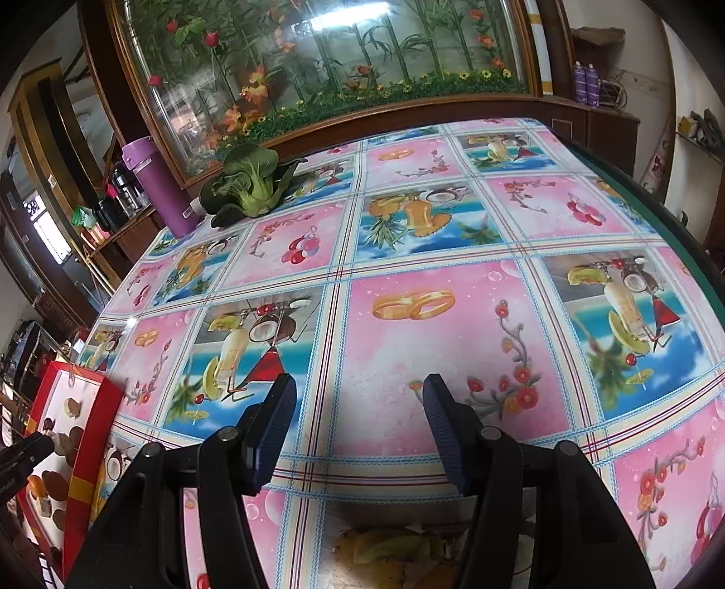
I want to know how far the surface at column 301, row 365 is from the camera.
17.1 cm
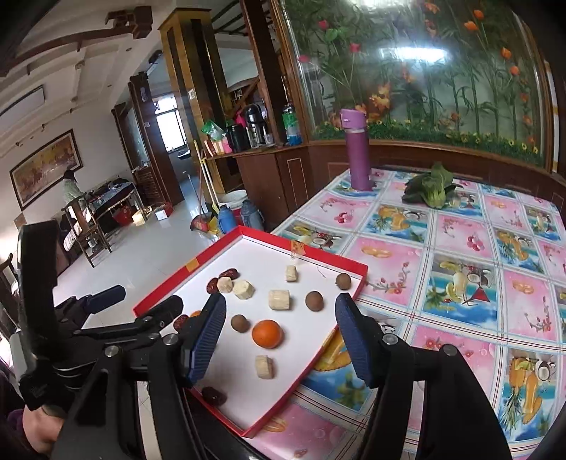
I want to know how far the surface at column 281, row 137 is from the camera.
152.7 cm
